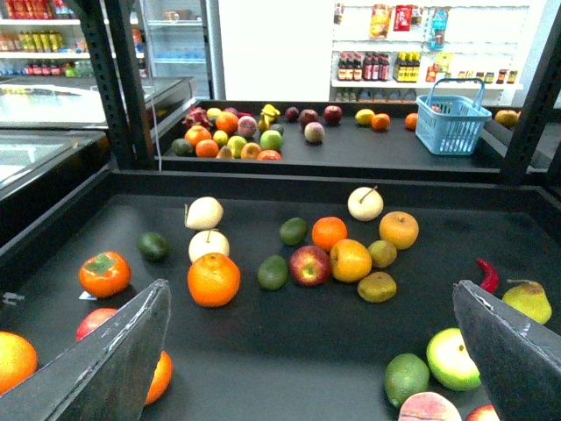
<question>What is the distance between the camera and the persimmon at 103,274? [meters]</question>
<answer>Approx. 0.647 meters</answer>
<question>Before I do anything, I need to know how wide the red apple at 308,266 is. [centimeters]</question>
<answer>Approx. 7.9 centimeters</answer>
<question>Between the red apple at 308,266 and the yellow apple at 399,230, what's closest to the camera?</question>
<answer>The red apple</answer>
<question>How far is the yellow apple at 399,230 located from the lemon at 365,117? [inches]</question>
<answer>Approx. 53.2 inches</answer>
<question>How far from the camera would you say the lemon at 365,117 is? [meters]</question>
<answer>Approx. 2.007 meters</answer>
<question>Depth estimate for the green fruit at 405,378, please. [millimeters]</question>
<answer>Approx. 488 millimeters</answer>
